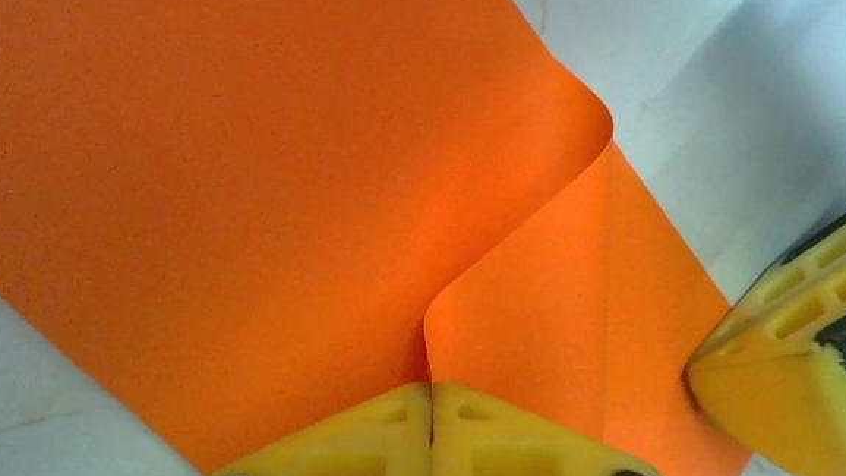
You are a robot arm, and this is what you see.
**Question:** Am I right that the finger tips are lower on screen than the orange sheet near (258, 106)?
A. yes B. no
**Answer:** A

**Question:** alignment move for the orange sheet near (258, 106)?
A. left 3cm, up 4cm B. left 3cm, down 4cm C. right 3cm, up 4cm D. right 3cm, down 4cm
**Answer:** A

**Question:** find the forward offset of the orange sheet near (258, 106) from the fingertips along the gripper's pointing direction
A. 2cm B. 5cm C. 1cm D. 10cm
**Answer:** A

